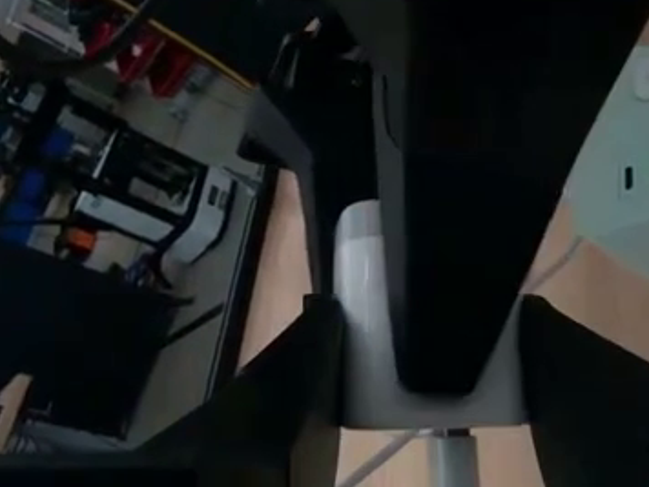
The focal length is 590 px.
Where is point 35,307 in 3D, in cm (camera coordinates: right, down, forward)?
(-150.0, 32.9, 324.1)

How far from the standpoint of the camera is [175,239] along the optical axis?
11.975 ft

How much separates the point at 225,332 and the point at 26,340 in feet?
9.795

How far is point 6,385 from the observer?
2.846 meters

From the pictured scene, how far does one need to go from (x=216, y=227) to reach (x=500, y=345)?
357.3 cm

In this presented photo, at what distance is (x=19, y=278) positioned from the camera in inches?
127.16

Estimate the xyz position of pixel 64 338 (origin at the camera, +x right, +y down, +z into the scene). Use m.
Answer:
(-1.368, 0.499, 3.285)

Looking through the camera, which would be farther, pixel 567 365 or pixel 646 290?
pixel 646 290

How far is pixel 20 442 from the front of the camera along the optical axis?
9.863 ft

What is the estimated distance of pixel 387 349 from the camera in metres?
0.100

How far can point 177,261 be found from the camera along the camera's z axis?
3.888m

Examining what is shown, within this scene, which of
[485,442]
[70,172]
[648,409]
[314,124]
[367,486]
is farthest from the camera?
[70,172]

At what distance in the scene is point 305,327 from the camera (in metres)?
0.091

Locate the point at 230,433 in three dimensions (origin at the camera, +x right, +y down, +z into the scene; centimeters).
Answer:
(-0.9, 1.9, 6.2)

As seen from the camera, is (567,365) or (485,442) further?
(485,442)

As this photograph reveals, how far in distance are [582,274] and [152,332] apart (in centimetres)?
347.7

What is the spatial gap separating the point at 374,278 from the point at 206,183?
3.673 meters

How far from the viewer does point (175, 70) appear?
453.5 centimetres

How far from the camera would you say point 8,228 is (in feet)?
11.256

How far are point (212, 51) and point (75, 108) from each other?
2.246 metres

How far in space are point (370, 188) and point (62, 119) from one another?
3.612m

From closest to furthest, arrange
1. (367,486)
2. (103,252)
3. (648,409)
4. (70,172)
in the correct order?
(648,409)
(367,486)
(70,172)
(103,252)

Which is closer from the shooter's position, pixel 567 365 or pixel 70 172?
pixel 567 365
